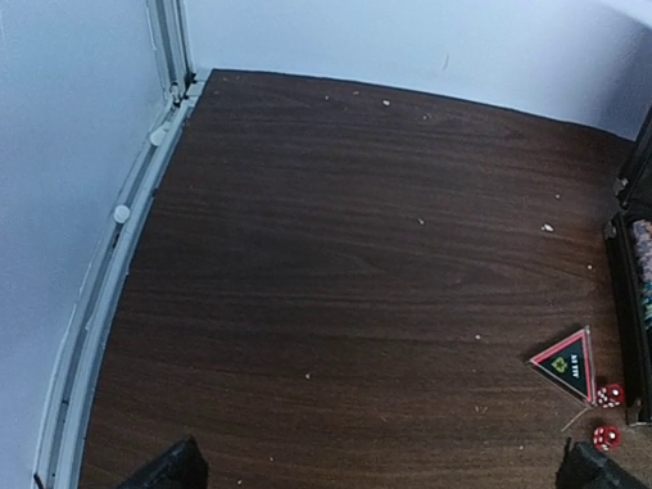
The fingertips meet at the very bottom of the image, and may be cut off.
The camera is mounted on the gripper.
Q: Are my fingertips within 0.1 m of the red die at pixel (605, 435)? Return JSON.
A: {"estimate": false}
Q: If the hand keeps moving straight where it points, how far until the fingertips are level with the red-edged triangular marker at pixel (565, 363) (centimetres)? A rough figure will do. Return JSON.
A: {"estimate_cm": 19}
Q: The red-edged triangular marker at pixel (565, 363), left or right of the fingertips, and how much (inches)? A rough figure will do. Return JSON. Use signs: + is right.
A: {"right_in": 6}
